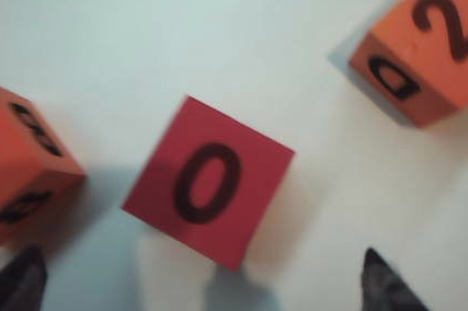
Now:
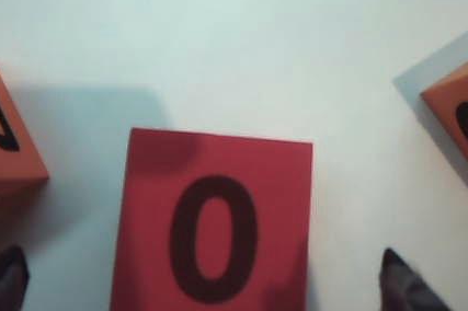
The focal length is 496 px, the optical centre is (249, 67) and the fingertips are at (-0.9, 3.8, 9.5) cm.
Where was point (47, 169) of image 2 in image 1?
[84, 170]
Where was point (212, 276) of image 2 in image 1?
[199, 206]
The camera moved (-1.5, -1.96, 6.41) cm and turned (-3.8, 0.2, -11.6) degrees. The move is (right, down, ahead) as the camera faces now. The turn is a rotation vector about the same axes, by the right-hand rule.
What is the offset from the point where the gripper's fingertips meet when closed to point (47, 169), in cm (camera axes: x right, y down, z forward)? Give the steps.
In image 1: (84, 170)
Lens distortion: small
Without the rotation = (84, 170) rotated by (3.8, -0.2, 11.6) degrees = (70, 101)
Shift in y = 101 − 169 = -68 px
Pixels from centre = 101 − 67 = 34 px
Depth = (focal length × move down − pixels from centre × move ahead) ÷ shift = (496 × (-1.96) − 34 × 6.41) ÷ (-68) = (-972.16 − 217.94) ÷ (-68) = -1190.1 ÷ (-68) = 17.5 cm
Right of the camera = (x − centre x) × depth ÷ focal length = (47 − 249) × 17.5 ÷ 496 = -7.1 cm
Down from the camera = (y − centre y) × depth ÷ focal length = (169 − 67) × 17.5 ÷ 496 = 3.6 cm
Offset = (right, down, depth) − fingertips = (-7.1, 3.6, 17.5) − (-0.9, 3.8, 9.5) = (-6.2, -0.2, 8.0) cm
Between the fingers? no
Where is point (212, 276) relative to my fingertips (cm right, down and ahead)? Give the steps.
In image 1: (199, 206)
Lens distortion: small
Without the rotation = (199, 206) rotated by (3.8, -0.2, 11.6) degrees = (175, 159)
Shift in y = 159 − 276 = -117 px
Pixels from centre = 159 − 67 = 92 px
Depth = (focal length × move down − pixels from centre × move ahead) ÷ shift = (496 × (-1.96) − 92 × 6.41) ÷ (-117) = (-972.16 − 589.72) ÷ (-117) = -1561.88 ÷ (-117) = 13.3 cm
Right of the camera = (x − centre x) × depth ÷ focal length = (212 − 249) × 13.3 ÷ 496 = -1.0 cm
Down from the camera = (y − centre y) × depth ÷ focal length = (276 − 67) × 13.3 ÷ 496 = 5.6 cm
Offset = (right, down, depth) − fingertips = (-1.0, 5.6, 13.3) − (-0.9, 3.8, 9.5) = (-0.1, 1.8, 3.8) cm
Between the fingers? no
